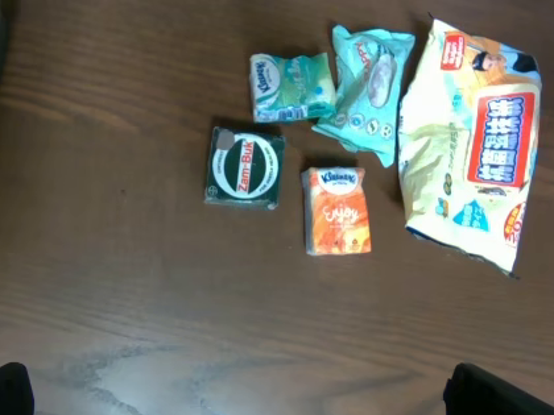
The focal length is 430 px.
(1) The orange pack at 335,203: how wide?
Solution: Approximately 5.1 centimetres
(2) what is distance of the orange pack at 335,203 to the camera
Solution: Approximately 35.6 centimetres
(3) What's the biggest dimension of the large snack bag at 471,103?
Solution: Approximately 17.8 centimetres
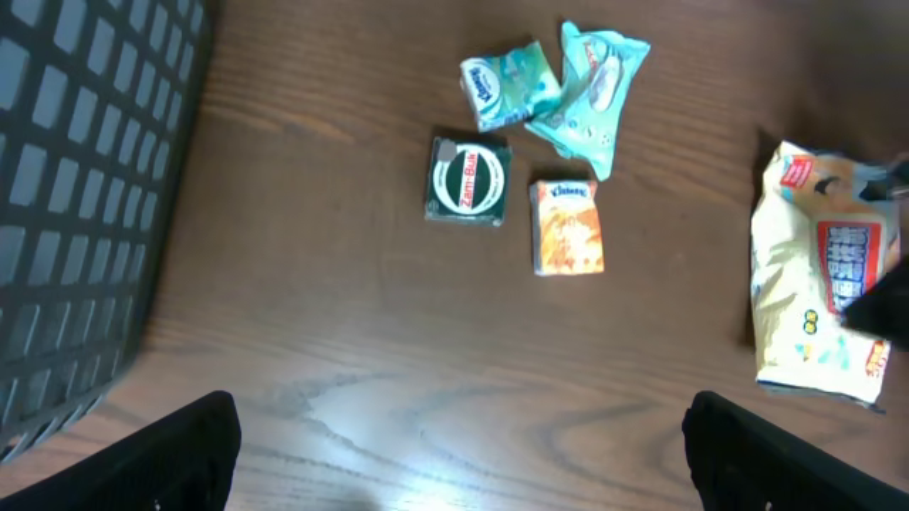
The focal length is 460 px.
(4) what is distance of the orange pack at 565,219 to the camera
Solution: Approximately 35.7 centimetres
